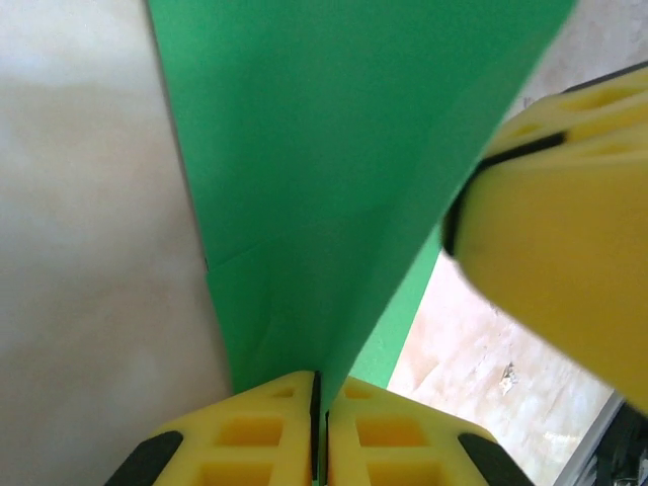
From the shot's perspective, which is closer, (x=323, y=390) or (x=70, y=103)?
(x=70, y=103)

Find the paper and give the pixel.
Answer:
(334, 172)

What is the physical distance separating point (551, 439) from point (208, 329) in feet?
0.739

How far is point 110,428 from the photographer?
2.79 inches

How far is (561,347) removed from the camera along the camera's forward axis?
0.145 ft

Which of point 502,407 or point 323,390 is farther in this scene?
point 502,407

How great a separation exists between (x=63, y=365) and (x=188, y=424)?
0.075 feet

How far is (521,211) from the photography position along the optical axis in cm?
4.4

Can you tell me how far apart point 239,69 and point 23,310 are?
0.054 meters

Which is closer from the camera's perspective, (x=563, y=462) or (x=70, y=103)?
(x=70, y=103)

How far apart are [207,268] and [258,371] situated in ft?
0.085

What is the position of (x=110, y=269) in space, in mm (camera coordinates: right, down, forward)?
(-35, 4, 68)

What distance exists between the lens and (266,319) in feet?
0.283

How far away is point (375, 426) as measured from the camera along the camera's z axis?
0.071 m

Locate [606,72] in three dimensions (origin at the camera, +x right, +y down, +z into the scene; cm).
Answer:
(14.6, -8.8, 19.9)

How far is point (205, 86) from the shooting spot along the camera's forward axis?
0.072 meters

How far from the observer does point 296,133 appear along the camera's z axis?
78 millimetres

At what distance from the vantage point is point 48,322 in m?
0.063
